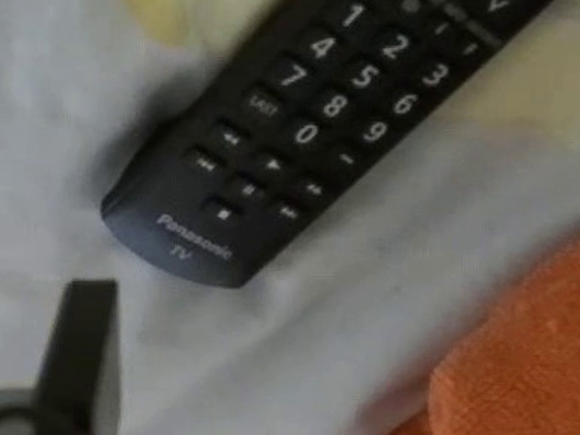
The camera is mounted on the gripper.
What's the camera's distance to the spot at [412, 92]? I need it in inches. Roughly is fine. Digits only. 11
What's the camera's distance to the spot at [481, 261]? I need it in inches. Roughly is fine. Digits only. 12
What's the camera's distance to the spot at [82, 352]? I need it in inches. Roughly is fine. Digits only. 5
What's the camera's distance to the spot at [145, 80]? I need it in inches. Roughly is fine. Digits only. 11
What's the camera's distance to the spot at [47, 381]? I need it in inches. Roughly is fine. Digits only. 5
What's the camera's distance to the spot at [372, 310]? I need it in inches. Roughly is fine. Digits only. 13
